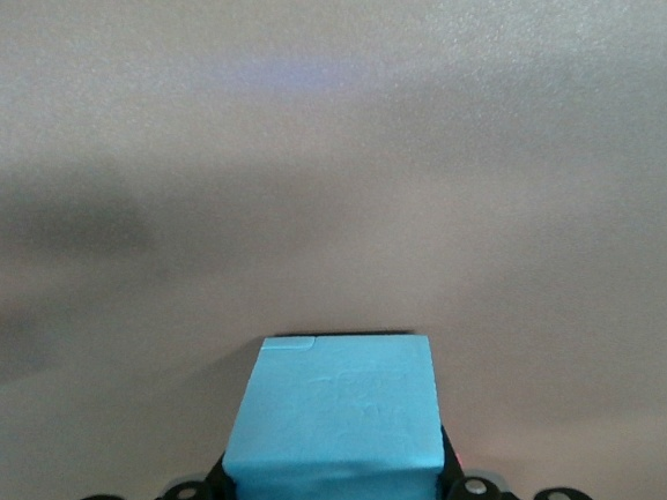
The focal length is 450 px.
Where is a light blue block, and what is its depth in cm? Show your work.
Location: (335, 456)
Edge pixels: (229, 444), (442, 444)
Span in pixels = 442 - 229 = 213 px
Actual span ≈ 6.0 cm
Distance = focal length · actual span / span in pixels = 450 · 6.0 / 213 = 12.7 cm
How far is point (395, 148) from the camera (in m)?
0.153
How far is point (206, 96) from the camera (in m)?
0.144
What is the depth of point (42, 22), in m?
0.134
